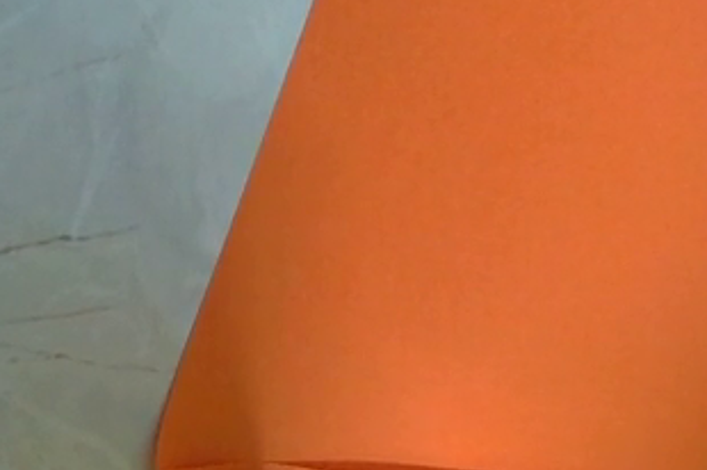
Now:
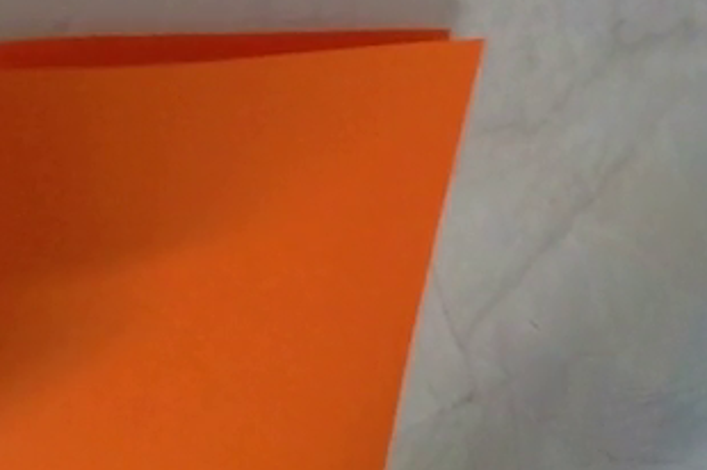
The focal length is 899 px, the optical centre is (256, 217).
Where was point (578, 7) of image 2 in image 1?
out of view
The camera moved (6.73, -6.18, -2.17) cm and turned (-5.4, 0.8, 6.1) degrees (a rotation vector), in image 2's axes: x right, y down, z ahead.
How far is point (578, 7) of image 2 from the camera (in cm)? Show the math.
Same point in image 1: out of view, so can't triangulate
Estimated depth ≈ 17.4 cm
